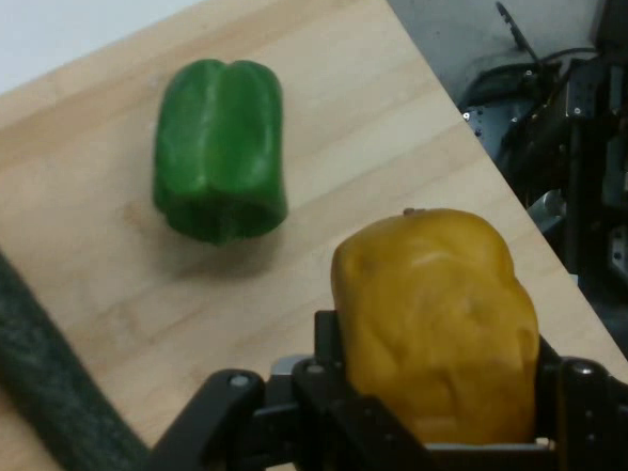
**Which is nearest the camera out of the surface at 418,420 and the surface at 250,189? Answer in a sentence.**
The surface at 418,420 sits closer.

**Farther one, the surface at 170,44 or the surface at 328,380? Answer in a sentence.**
I'd go with the surface at 170,44.

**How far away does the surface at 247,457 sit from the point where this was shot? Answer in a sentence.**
It's about 5.1 inches away.

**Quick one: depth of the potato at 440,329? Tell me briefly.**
5.6 inches, roughly.

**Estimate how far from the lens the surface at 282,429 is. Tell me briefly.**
Looks like 5.2 inches.

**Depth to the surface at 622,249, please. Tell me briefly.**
25.2 inches or so.

